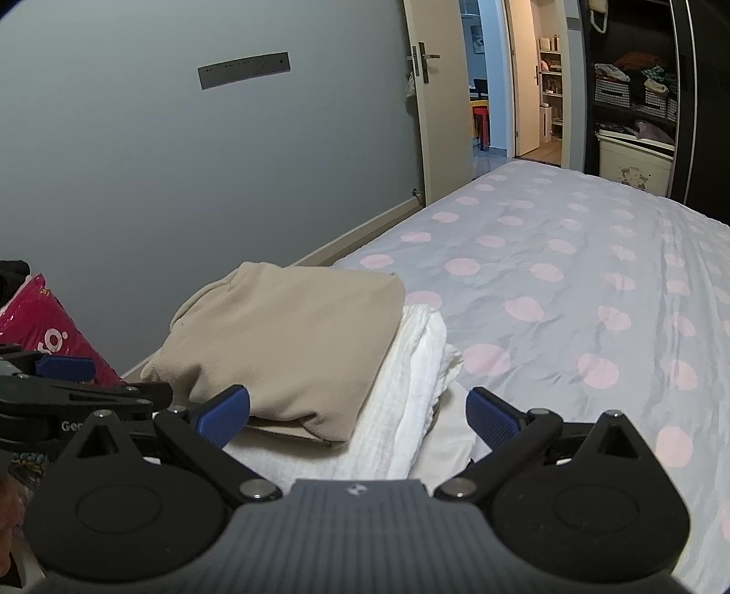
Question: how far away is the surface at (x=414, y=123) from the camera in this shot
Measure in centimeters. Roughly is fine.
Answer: Close to 187 cm.

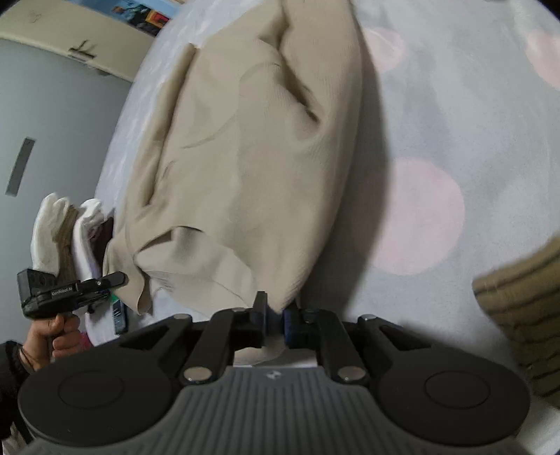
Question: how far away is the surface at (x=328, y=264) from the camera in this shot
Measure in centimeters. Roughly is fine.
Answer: Close to 16 cm.

